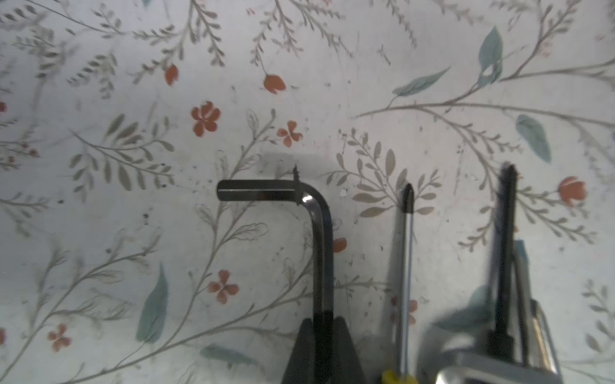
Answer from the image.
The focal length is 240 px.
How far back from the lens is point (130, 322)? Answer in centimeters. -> 12.3 centimeters.
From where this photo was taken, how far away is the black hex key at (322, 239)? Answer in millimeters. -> 109 millimeters.
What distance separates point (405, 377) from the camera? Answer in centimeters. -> 9.8 centimeters.
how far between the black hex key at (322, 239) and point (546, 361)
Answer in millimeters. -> 98 millimeters.
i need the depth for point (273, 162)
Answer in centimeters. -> 12.1 centimeters.
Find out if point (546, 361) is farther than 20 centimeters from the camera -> No.
